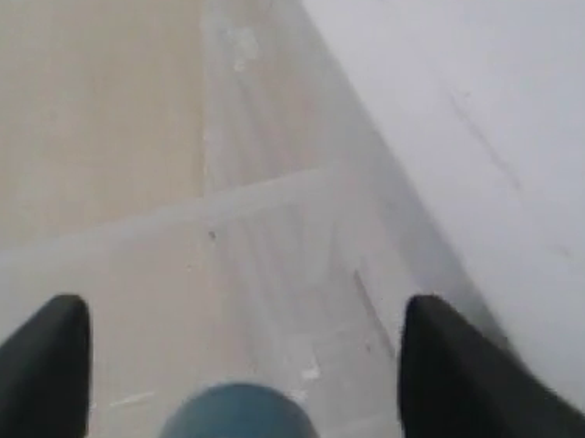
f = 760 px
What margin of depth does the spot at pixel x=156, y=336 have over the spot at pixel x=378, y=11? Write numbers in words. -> Twenty-two centimetres.
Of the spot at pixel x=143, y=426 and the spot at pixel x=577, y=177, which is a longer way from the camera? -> The spot at pixel x=143, y=426.
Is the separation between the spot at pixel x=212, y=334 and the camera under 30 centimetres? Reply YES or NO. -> NO.
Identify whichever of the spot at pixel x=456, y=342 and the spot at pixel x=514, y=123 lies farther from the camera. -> The spot at pixel x=514, y=123.
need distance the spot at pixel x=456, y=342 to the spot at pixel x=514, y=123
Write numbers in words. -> Seven centimetres.
